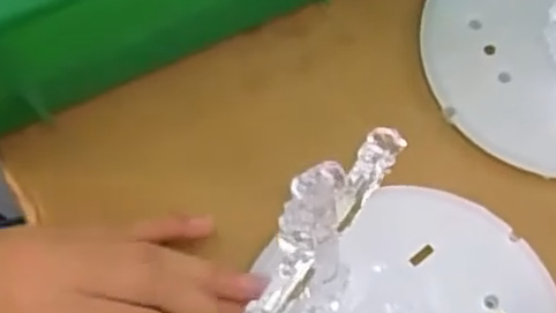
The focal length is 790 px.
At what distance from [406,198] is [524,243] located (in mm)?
52

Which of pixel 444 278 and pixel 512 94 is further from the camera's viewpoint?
pixel 512 94

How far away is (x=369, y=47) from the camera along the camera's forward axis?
1.204 feet

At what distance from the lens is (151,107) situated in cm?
36.8

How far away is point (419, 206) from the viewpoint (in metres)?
0.327

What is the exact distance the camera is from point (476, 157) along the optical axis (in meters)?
0.338

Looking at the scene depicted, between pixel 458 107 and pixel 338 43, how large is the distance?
0.213 ft

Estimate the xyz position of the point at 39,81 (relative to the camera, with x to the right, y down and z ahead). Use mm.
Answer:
(-95, -30, 334)

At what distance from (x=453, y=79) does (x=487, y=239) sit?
0.076 m

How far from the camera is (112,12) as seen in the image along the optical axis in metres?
0.304

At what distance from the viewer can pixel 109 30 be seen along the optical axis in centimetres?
31.9

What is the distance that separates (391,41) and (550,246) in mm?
119

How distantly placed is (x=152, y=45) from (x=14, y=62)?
61 millimetres

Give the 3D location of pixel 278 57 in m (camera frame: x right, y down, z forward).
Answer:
(0.001, -0.046, 0.373)

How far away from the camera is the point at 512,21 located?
0.354 m

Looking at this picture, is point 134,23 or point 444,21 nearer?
point 134,23

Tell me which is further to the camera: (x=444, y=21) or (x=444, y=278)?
(x=444, y=21)

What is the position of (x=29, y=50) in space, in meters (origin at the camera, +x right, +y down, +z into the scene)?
(-0.090, -0.038, 0.304)

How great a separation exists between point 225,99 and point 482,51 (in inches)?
4.68

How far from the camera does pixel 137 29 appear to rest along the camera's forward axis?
1.082ft

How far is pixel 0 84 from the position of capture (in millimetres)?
320
